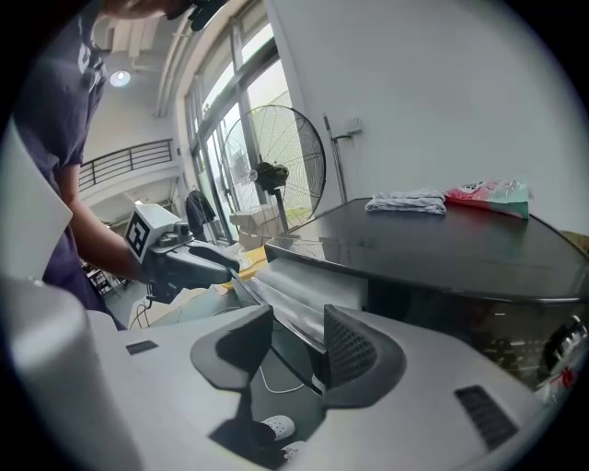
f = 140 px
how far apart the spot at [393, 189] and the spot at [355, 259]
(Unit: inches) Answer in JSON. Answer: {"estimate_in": 29.3}
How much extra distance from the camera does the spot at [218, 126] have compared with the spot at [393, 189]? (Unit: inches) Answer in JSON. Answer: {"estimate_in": 45.6}
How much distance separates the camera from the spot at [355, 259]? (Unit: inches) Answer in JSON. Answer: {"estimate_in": 5.8}
